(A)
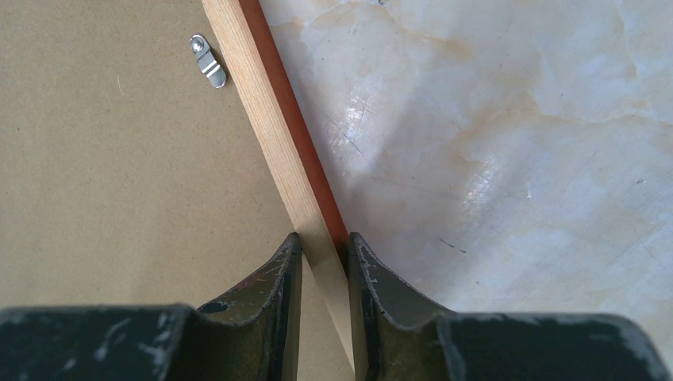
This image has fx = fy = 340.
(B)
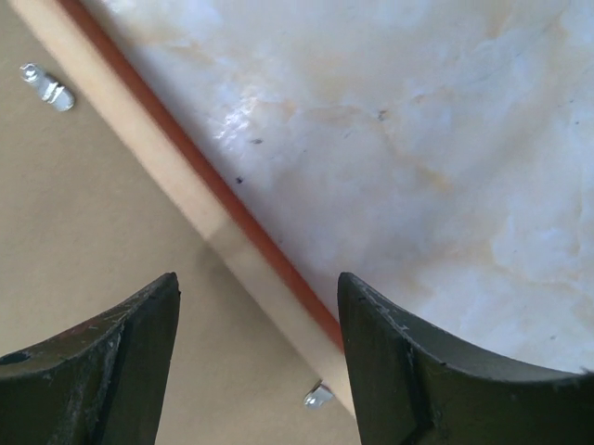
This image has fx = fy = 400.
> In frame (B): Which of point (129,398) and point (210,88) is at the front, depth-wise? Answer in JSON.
{"result": "point (129,398)"}
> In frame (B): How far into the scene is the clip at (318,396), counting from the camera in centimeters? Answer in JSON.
{"result_cm": 18.0}
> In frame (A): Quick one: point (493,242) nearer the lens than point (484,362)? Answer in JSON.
{"result": false}
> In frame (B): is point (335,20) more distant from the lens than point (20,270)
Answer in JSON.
{"result": false}
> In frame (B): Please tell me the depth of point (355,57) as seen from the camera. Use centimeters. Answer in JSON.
{"result_cm": 14.1}
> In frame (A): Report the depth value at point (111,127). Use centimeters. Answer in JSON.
{"result_cm": 16.2}
